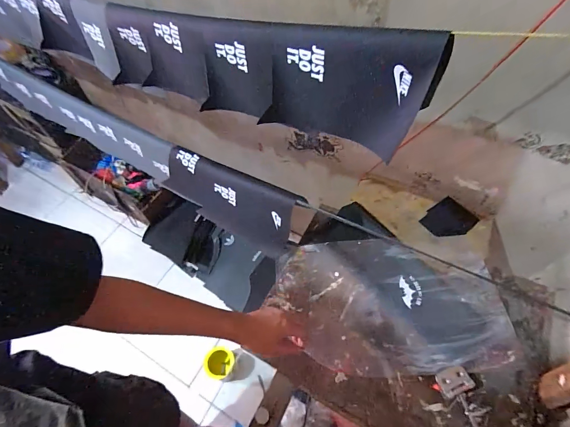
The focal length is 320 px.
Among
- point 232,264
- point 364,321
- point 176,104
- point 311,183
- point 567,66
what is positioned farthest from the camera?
point 232,264

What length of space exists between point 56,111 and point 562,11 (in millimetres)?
1408

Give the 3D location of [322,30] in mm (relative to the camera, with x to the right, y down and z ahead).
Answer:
(55, -268, 461)

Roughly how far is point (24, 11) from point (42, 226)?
92.3cm

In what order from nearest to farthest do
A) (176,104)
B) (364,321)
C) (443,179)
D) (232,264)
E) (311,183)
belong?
(364,321)
(443,179)
(311,183)
(176,104)
(232,264)

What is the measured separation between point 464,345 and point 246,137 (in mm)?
930

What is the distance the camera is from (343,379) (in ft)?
2.096

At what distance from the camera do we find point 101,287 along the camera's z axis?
0.447m

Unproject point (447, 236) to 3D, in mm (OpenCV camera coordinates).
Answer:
(409, 57, 795)

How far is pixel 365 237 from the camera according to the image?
31.05 inches

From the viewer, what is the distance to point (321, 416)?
3.386 ft

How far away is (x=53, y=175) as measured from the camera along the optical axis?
1.864m

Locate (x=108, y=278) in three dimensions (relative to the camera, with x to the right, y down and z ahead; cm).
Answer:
(-25.5, 9.4, 45.4)

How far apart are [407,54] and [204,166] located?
1.802 ft

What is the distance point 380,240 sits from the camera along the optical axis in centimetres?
77.4

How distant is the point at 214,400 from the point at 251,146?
97.4cm

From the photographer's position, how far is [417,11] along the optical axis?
0.617m

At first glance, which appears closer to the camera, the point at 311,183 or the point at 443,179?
the point at 443,179

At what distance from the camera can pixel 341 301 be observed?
72.5 centimetres

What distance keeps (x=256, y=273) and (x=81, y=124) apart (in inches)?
37.07

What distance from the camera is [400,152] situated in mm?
824

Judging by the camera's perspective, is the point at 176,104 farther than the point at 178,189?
Yes

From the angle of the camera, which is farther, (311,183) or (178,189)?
(311,183)
